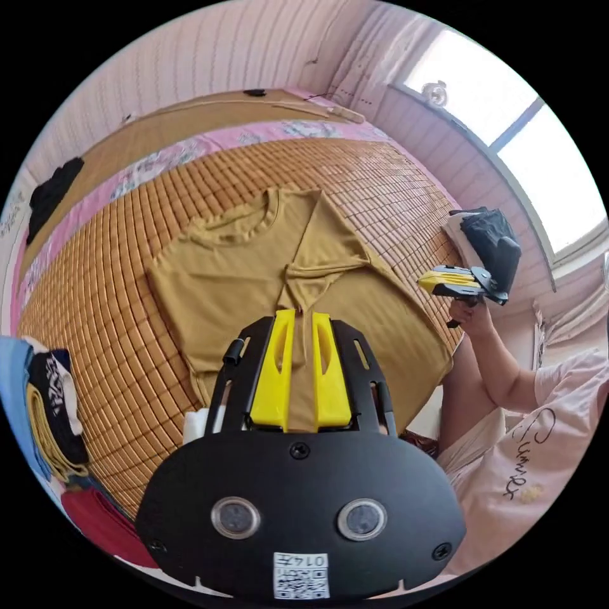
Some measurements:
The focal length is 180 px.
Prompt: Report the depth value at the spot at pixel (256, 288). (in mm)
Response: Maybe 282 millimetres.

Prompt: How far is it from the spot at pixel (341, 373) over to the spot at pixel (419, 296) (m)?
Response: Just about 0.387 metres.

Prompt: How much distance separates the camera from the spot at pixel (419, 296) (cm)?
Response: I'd estimate 37.0 centimetres.

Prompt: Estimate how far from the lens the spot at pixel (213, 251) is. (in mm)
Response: The spot at pixel (213, 251) sits about 278 millimetres away.

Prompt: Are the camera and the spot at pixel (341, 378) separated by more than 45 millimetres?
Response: yes

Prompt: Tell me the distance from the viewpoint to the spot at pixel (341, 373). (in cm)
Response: Roughly 7.9 centimetres.

